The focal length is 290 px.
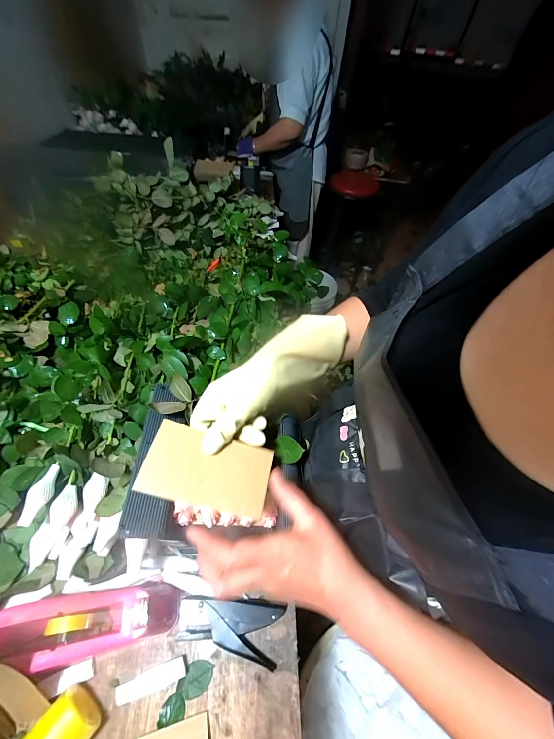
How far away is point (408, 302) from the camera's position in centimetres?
26.1

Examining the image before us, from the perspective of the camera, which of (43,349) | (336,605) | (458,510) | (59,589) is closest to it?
(458,510)

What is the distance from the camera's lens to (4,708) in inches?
13.32

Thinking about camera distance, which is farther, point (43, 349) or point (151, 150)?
point (151, 150)

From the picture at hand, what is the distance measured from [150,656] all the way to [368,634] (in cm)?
35.3

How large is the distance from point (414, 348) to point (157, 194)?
2.909 feet

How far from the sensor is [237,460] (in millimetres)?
353

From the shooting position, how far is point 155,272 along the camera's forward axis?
2.424ft

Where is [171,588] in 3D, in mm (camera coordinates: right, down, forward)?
(-160, 330, 443)

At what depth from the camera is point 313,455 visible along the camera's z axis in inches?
16.70

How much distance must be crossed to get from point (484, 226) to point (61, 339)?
776mm

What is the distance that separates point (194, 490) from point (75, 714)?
316 millimetres

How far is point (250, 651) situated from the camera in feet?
1.348

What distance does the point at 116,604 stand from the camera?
390 mm

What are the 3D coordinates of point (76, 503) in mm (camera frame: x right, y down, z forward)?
(-306, 205, 448)

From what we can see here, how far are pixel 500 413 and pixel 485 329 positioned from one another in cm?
5.6

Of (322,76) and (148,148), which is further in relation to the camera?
(322,76)

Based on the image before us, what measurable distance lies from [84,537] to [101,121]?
1713mm

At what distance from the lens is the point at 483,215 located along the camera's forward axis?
21.1cm

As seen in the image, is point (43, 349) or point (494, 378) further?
point (43, 349)

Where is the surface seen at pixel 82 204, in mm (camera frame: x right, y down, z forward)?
(-528, -445, 795)

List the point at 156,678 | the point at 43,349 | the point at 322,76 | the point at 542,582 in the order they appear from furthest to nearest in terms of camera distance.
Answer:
the point at 322,76 → the point at 43,349 → the point at 156,678 → the point at 542,582

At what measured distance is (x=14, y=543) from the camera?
18.46 inches
